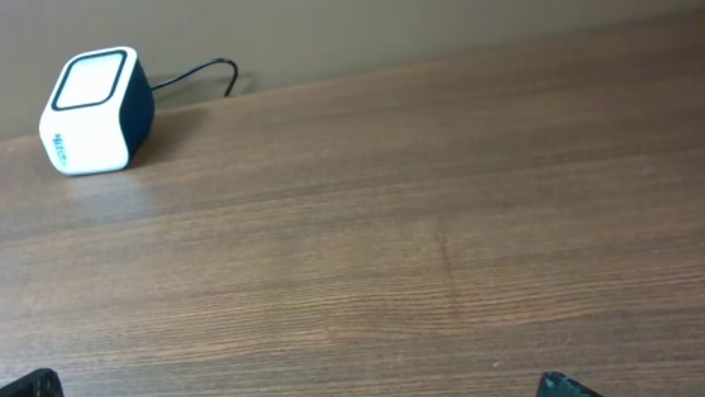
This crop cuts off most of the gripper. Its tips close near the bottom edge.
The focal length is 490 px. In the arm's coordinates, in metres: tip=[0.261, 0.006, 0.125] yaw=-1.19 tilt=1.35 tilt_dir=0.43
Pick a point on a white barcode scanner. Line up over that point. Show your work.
White barcode scanner: pixel (98, 112)
Where the gripper would land: below the picture
Error right in the picture ≈ -0.216 m
Error up in the picture ≈ 0.375 m
Picture right, in the arm's axes = (cos(yaw), sin(yaw)) = (cos(-1.19), sin(-1.19)) = (0.372, -0.928)
Picture up, in the arm's axes = (-sin(yaw), cos(yaw)) = (0.928, 0.372)
Move = error right × picture right + error up × picture up = -0.216 × (0.372, -0.928) + 0.375 × (0.928, 0.372) = (0.268, 0.340) m
Target = tip + move = (0.261, 0.006) + (0.268, 0.340) = (0.529, 0.346) m
Length of the move = √(0.268² + 0.340²) = 0.433 m
Lined up to begin with (within 0.02 m)? 0.433 ≥ 0.02, so no
